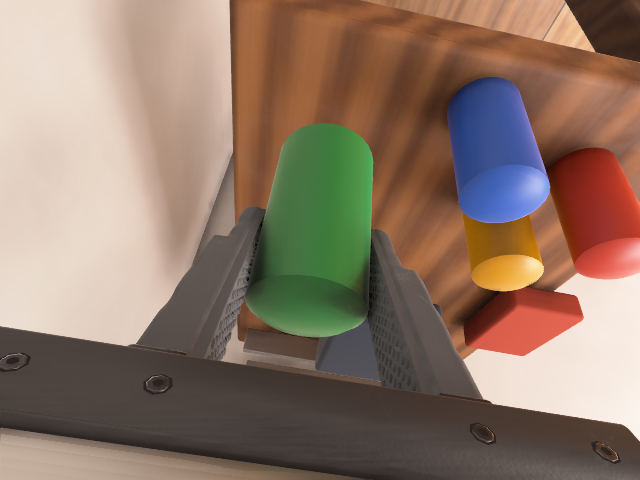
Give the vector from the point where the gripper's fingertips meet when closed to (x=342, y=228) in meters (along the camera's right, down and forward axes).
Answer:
(0.013, -0.005, -0.044)

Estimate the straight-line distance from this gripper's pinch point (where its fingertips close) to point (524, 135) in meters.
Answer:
0.15

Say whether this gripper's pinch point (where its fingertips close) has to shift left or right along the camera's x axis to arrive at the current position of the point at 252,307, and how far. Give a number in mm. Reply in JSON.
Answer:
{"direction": "left", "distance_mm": 25}

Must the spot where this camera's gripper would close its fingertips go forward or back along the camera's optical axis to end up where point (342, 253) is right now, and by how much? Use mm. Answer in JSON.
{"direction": "back", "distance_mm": 51}

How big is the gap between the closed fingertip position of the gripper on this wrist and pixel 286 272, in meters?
0.06

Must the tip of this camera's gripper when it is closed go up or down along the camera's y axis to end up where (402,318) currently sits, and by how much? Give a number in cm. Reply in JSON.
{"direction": "down", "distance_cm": 2.5}

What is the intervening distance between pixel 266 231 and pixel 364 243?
0.140 feet

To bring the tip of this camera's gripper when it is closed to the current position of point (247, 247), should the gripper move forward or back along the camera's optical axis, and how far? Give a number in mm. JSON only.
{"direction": "back", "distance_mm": 54}

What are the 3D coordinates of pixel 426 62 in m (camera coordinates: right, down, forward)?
(0.074, -0.124, 0.277)

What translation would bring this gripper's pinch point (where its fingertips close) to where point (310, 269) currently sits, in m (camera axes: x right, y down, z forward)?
(0.000, 0.011, -0.060)

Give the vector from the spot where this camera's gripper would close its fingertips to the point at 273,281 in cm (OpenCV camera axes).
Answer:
(-1.4, 1.6, -5.8)

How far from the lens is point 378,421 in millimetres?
70

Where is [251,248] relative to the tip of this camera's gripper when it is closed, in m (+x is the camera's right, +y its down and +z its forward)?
(-0.024, 0.004, -0.049)

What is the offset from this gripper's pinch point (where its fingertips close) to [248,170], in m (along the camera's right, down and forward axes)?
(-0.065, -0.066, 0.171)

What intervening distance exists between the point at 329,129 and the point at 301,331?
0.326 ft

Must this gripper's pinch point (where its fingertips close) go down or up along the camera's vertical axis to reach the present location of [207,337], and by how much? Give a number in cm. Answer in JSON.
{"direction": "down", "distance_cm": 2.5}

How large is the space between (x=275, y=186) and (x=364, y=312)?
73 millimetres

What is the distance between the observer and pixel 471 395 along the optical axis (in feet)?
0.32

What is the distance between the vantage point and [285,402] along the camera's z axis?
70mm

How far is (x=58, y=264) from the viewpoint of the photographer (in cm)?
40.5
